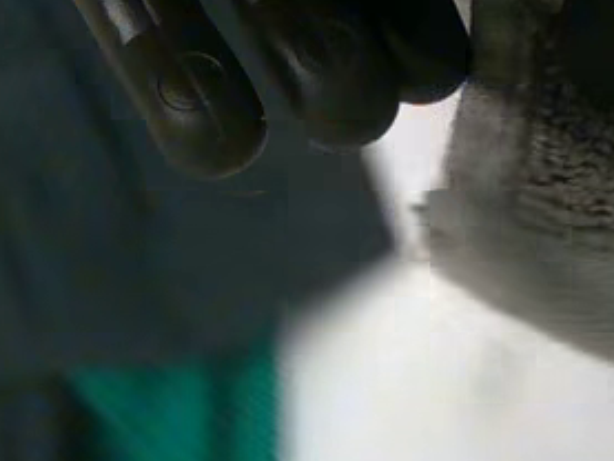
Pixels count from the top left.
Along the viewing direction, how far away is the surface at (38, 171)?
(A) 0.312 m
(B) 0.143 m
A
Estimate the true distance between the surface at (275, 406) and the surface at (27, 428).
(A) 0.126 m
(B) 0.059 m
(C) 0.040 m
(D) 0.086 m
D
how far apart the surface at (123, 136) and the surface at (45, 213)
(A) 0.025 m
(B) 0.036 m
B
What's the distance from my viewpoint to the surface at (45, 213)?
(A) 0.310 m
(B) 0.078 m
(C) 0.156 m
A
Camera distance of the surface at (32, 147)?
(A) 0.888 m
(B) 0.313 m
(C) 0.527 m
B
